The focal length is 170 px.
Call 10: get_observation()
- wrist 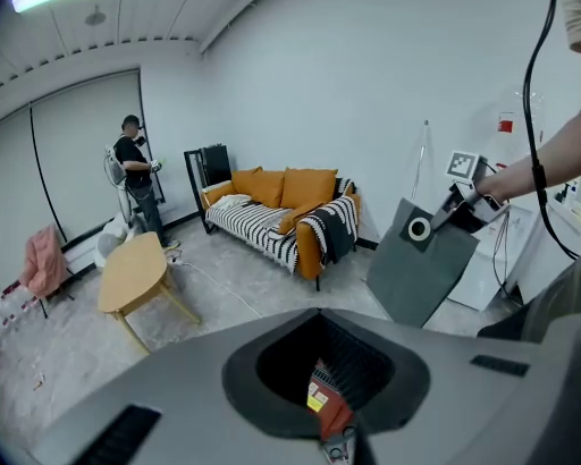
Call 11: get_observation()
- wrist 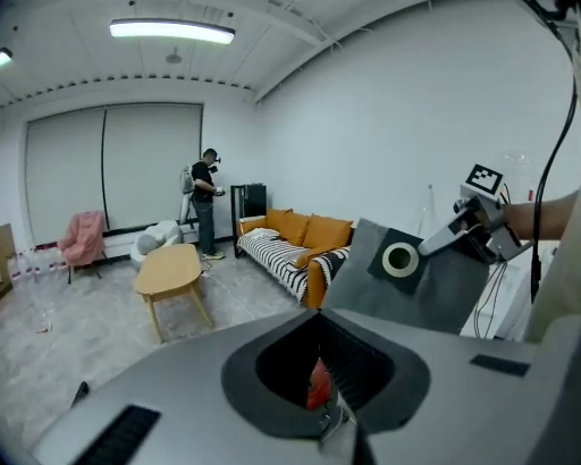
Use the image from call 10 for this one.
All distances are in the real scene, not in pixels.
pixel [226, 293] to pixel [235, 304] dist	14.2 cm
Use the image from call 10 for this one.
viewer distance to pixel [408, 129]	84.7 cm
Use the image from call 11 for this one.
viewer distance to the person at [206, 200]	244.6 cm
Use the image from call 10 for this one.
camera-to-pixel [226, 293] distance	129.0 cm
